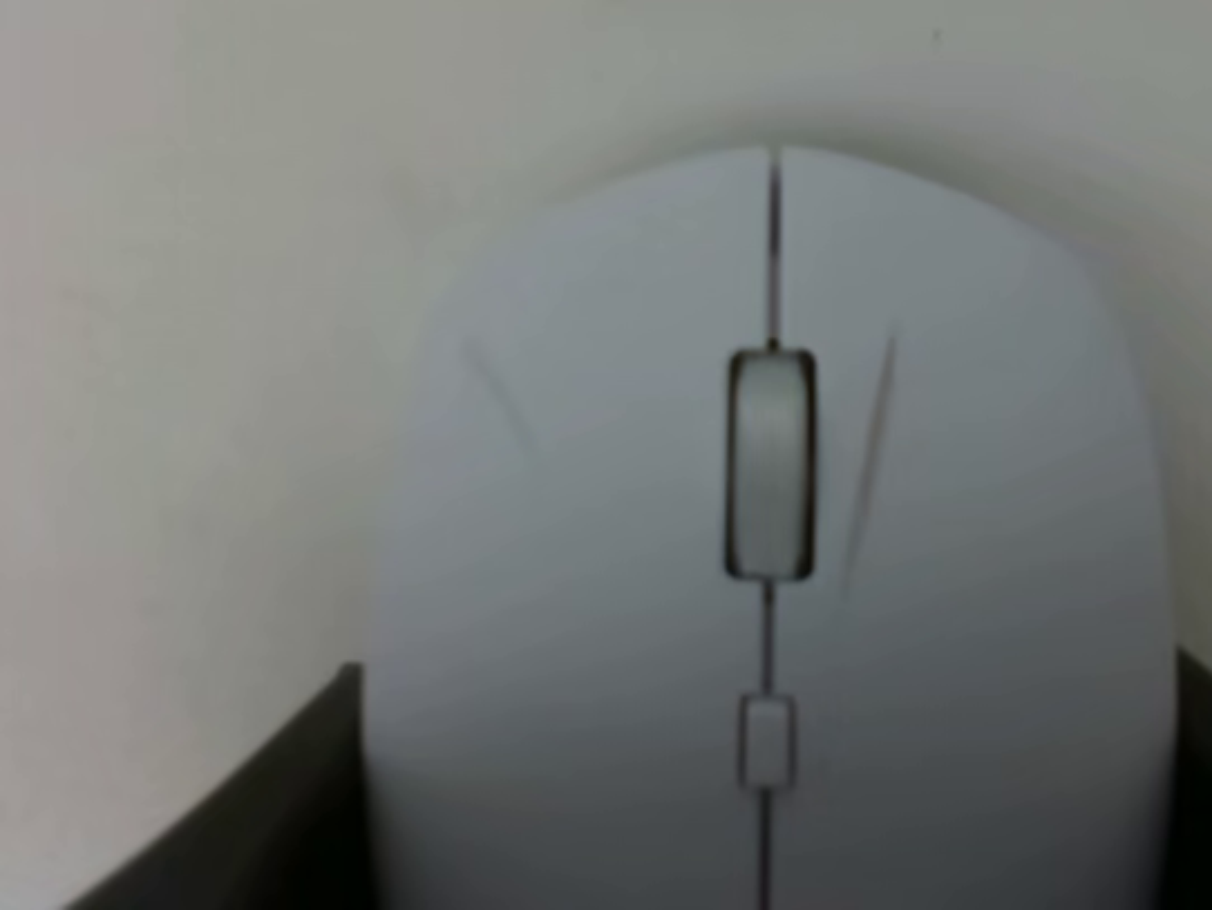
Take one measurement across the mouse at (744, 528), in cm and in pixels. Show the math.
True size: about 5.4 cm
Opposite edges: (385, 528), (1161, 528)
Apparent size = 1161 - 385 = 776 px
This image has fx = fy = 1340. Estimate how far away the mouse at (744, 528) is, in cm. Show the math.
Depth = focal length * true size / apparent size = 1340 * 5.4 / 776 = 9.3 cm
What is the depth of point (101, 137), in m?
0.12
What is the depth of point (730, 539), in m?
0.09
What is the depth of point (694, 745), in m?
0.09
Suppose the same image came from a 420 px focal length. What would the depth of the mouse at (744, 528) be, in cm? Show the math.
Depth = focal length * true size / apparent size = 420 * 5.4 / 776 = 2.9 cm
